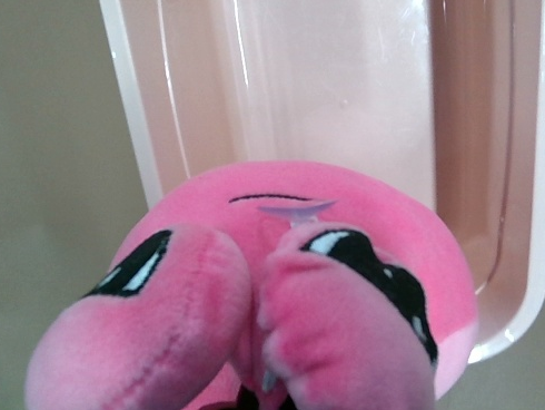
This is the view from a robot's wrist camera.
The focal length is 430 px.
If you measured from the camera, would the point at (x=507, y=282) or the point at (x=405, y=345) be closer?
the point at (x=405, y=345)
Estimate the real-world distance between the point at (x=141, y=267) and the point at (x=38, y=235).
approximately 42.3 centimetres
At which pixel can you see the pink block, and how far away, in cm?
This image doesn't seem to have a pink block in it.
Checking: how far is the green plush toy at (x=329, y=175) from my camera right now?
I can't tell, because I don't see any green plush toy.
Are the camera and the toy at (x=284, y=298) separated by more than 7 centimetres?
yes
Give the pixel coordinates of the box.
(x=205, y=96)
